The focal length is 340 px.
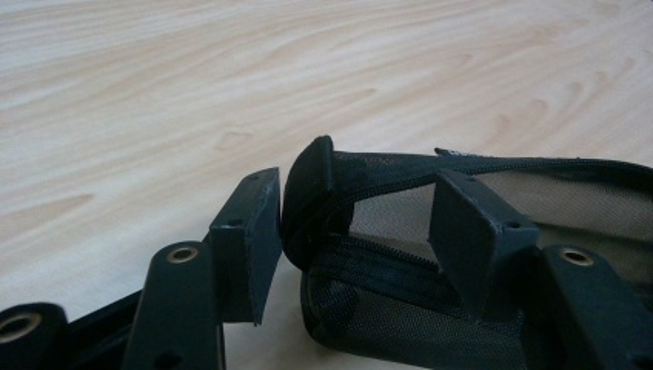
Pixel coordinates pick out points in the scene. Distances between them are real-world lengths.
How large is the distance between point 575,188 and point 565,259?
4.5 cm

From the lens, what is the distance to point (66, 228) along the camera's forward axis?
0.499ft

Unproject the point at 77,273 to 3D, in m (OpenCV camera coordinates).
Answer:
(-0.107, 0.038, 0.143)

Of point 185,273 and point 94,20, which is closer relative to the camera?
point 185,273

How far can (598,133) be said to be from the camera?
238 mm

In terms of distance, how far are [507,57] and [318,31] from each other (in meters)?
0.16

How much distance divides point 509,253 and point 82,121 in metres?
0.21

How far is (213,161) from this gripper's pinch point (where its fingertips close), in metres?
0.10

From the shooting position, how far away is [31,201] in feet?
0.51

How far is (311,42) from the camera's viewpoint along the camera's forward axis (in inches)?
9.77

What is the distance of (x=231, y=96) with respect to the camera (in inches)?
8.23

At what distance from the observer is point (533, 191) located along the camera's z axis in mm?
100

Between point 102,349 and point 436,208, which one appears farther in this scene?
point 436,208

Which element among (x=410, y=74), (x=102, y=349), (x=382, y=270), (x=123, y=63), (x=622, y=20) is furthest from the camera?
(x=622, y=20)

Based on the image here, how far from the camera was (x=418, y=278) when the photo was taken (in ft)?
0.29

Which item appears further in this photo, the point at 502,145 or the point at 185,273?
the point at 502,145

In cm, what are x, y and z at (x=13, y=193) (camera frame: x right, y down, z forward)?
(-14.9, 0.4, 15.7)

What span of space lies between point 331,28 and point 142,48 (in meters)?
0.14

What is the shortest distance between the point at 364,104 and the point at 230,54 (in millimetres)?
98

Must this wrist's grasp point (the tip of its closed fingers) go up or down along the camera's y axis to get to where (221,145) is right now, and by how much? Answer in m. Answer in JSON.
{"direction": "up", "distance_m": 0.030}

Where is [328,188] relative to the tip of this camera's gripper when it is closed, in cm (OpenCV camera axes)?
(-0.9, -0.6, -2.2)

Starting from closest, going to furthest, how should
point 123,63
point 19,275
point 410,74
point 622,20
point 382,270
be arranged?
point 382,270 → point 19,275 → point 123,63 → point 410,74 → point 622,20

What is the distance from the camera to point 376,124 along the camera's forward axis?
0.699 feet

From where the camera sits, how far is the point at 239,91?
0.21 metres

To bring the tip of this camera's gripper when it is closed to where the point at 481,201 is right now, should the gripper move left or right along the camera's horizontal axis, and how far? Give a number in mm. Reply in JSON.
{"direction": "right", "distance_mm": 27}

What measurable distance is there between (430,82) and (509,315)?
0.658 ft

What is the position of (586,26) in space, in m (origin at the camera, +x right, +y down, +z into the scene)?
(0.250, -0.153, 0.320)
